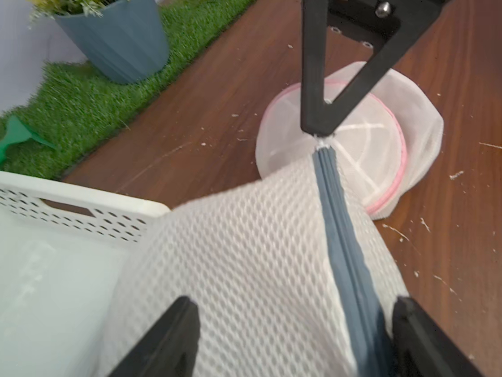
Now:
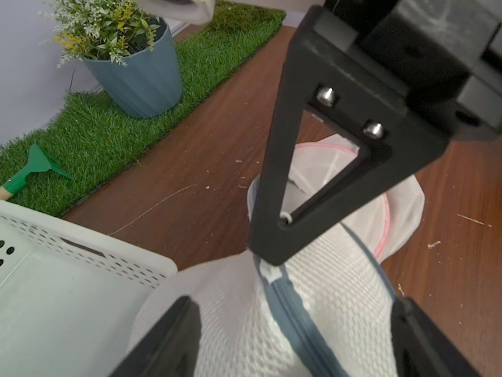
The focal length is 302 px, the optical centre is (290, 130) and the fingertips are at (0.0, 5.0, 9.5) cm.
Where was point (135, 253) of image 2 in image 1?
[124, 202]
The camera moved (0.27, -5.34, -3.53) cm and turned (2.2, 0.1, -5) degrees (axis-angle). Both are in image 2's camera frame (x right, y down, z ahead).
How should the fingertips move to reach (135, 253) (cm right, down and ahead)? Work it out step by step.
Same point in image 1: (124, 202)
Lens distortion: small, but non-square pixels can throw off triangulation
Depth by eye ≈ 28.1 cm
Right of the camera ≈ -14.5 cm
Down from the camera ≈ 10.6 cm
Offset = (right, down, depth) − fingertips = (-14.5, 10.6, 28.1) − (0.0, 5.0, 9.5) = (-14.5, 5.6, 18.6) cm
Would the fingertips close on that exact spot? no
